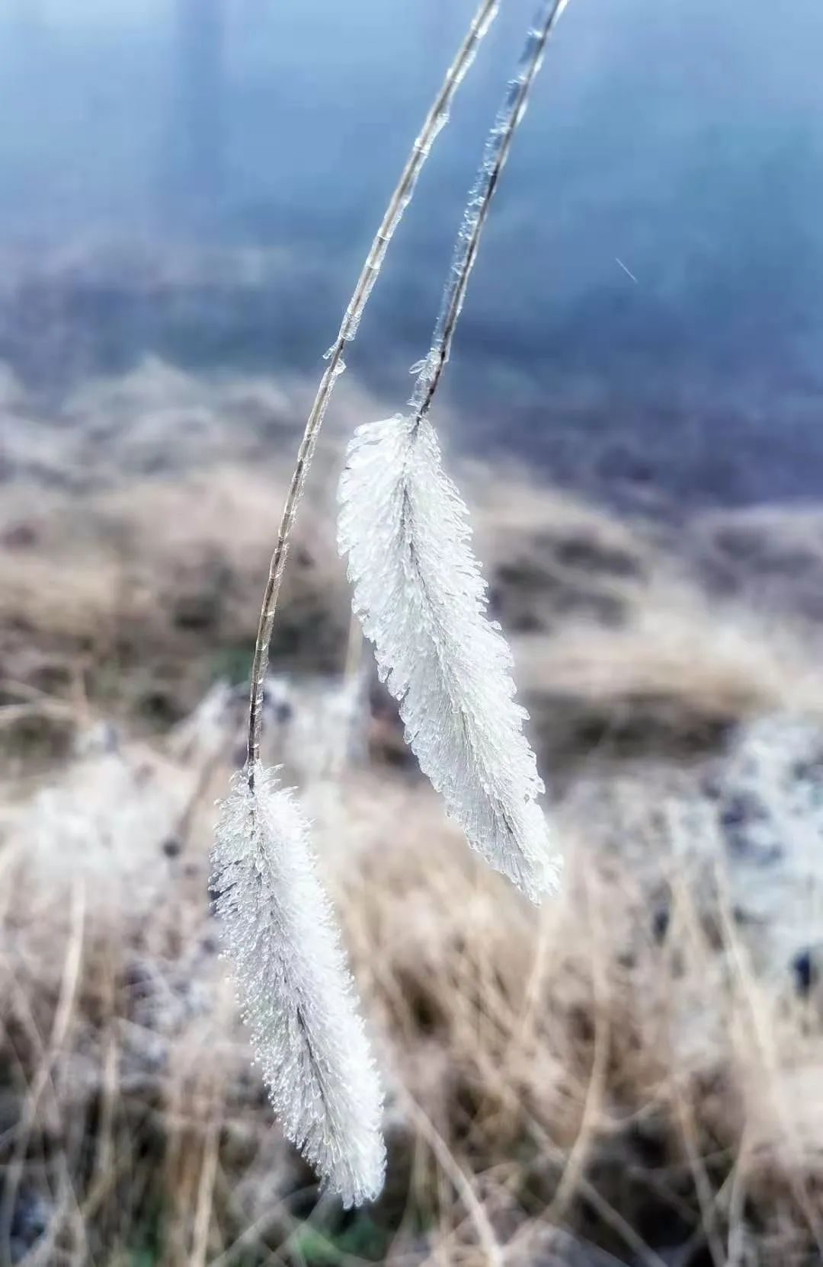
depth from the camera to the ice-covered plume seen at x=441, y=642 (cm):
20.0
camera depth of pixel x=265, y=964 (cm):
22.2
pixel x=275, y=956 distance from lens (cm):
22.1
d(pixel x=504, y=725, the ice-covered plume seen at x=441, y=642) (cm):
1.5
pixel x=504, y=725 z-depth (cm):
20.3
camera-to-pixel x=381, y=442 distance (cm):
20.2
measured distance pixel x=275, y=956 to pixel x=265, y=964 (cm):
0.2
